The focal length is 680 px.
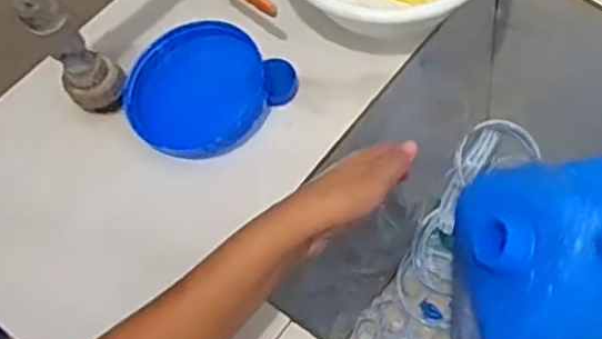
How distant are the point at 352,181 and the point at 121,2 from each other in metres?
0.33

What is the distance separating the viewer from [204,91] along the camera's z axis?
24.47 inches

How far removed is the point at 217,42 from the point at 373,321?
47.1 centimetres

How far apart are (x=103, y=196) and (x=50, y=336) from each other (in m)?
0.11

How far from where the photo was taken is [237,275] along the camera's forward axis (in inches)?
18.24

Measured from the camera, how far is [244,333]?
557 millimetres

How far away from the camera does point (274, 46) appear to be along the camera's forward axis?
65.9cm

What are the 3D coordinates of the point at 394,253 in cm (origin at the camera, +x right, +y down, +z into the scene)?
(13.3, 11.7, 94.6)

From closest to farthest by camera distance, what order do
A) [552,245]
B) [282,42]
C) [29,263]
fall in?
[552,245], [29,263], [282,42]

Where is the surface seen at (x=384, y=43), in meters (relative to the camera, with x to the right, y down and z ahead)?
(0.080, -0.119, 0.634)

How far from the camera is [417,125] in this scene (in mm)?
908

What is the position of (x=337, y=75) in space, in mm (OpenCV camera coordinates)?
(36, -89, 643)

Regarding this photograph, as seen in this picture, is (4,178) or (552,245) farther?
(4,178)

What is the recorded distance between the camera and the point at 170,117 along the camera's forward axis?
24.70 inches

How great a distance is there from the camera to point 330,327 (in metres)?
0.94

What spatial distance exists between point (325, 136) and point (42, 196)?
0.23 m

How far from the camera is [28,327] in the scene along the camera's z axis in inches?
22.16

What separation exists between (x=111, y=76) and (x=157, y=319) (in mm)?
254

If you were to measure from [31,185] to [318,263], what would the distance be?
0.43 metres

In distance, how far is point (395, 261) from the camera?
3.108ft

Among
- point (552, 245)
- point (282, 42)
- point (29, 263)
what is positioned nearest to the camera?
point (552, 245)

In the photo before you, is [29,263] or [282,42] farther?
[282,42]
